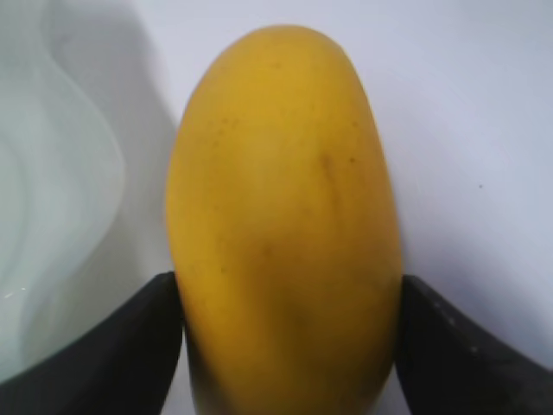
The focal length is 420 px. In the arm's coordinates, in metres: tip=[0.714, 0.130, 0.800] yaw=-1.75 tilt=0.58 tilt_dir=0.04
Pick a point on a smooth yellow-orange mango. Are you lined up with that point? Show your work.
Smooth yellow-orange mango: at (283, 226)
Spot straight below the gripper: (284, 304)
Offset right in the picture ≈ 0.005 m
Offset up in the picture ≈ 0.018 m
Picture right, in the arm's axes = (cos(yaw), sin(yaw)) = (cos(-1.75), sin(-1.75)) = (-0.178, -0.984)
Picture up, in the arm's axes = (-sin(yaw), cos(yaw)) = (0.984, -0.178)
Move = offset right × picture right + offset up × picture up = 0.005 × (-0.178, -0.984) + 0.018 × (0.984, -0.178) = (0.017, -0.008) m
New position = tip + move = (0.714, 0.130) + (0.017, -0.008) = (0.731, 0.122) m
Distance to move = √(0.017² + (-0.008)²) = 0.019 m
Lined up (within 0.02 m)? 0.019 < 0.02, so yes
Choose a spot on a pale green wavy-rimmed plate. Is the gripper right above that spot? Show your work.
Pale green wavy-rimmed plate: at (52, 190)
Spot straight below the gripper: (284, 304)
Offset right in the picture ≈ -0.095 m
Offset up in the picture ≈ 0.040 m
Picture right, in the arm's axes = (cos(yaw), sin(yaw)) = (cos(-1.75), sin(-1.75)) = (-0.178, -0.984)
Picture up, in the arm's axes = (-sin(yaw), cos(yaw)) = (0.984, -0.178)
Move = offset right × picture right + offset up × picture up = -0.095 × (-0.178, -0.984) + 0.040 × (0.984, -0.178) = (0.056, 0.086) m
New position = tip + move = (0.714, 0.130) + (0.056, 0.086) = (0.770, 0.216) m
Distance to move = √(0.056² + 0.086²) = 0.103 m
Lined up (within 0.02 m)? 0.103 ≥ 0.02, so no
